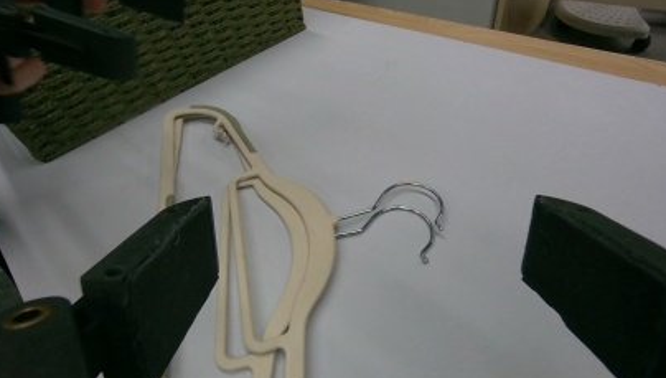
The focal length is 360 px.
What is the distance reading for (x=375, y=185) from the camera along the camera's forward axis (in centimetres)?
28.9

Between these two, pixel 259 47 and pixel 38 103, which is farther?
pixel 259 47

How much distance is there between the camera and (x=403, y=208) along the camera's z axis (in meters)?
0.268

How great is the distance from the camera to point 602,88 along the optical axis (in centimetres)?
34.2

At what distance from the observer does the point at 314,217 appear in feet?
0.890

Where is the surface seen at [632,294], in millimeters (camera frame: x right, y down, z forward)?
(55, 20, 65)

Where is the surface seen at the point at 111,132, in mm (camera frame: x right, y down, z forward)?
(-242, -61, 392)

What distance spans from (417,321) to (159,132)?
322 mm

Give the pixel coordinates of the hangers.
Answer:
[297,235]

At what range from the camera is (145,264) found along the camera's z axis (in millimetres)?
65

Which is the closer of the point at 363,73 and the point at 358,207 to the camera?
the point at 358,207

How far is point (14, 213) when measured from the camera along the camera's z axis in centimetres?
31.8

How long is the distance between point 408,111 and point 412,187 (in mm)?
106

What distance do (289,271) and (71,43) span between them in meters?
0.171

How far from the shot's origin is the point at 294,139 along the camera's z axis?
345 millimetres

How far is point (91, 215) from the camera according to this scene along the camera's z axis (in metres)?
0.305

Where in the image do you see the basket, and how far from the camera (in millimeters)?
[177, 48], 407 millimeters

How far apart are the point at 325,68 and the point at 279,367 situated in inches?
13.53
